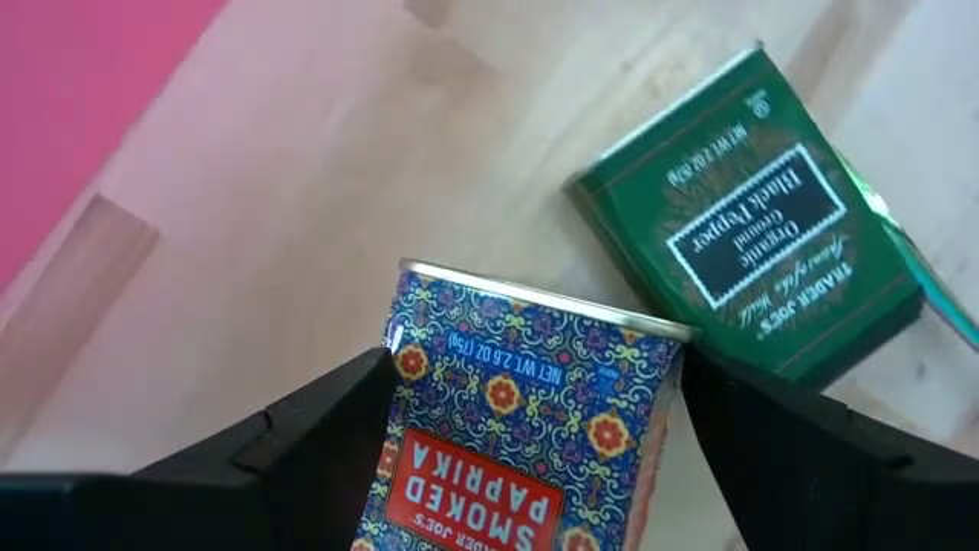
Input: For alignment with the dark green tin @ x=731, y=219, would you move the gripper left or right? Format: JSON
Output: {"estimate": "right"}
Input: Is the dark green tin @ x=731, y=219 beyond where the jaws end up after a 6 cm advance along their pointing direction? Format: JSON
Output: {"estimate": false}
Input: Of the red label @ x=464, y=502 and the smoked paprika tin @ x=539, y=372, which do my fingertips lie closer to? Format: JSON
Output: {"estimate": "smoked paprika tin"}
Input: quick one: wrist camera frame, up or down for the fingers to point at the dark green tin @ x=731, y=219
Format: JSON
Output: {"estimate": "up"}
